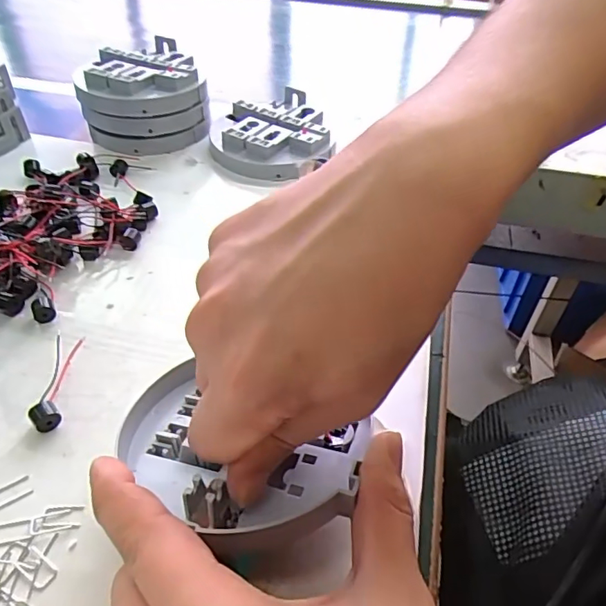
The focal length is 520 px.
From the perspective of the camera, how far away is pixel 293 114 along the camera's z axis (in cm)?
43.5

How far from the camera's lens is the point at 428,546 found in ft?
0.704

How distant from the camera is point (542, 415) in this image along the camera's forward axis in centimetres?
36.8

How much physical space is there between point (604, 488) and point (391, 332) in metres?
0.239

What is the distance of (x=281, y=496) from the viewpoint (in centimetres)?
19.7

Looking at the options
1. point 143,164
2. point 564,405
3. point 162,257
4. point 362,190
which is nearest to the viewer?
point 362,190

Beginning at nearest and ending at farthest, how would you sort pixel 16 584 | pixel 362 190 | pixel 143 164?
pixel 362 190 < pixel 16 584 < pixel 143 164

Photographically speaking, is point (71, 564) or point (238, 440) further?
point (71, 564)

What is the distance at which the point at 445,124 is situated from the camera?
17.0 cm

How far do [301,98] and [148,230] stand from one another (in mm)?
194

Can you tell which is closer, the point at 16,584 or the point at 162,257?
the point at 16,584

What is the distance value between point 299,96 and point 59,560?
386 millimetres

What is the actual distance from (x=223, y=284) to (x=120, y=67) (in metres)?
0.323

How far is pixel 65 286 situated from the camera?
1.033 ft

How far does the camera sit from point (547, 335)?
1112 millimetres

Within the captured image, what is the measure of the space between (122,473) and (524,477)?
0.268m

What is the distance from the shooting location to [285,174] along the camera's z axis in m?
0.400

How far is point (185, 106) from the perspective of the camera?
0.415 meters

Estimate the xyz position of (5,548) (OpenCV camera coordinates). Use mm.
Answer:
(-118, 98, 206)

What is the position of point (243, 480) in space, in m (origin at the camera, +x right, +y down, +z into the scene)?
(-0.021, 0.063, 0.183)

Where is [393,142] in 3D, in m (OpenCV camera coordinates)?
(0.029, -0.052, 0.169)

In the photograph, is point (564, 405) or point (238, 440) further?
point (564, 405)

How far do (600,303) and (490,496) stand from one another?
958 millimetres
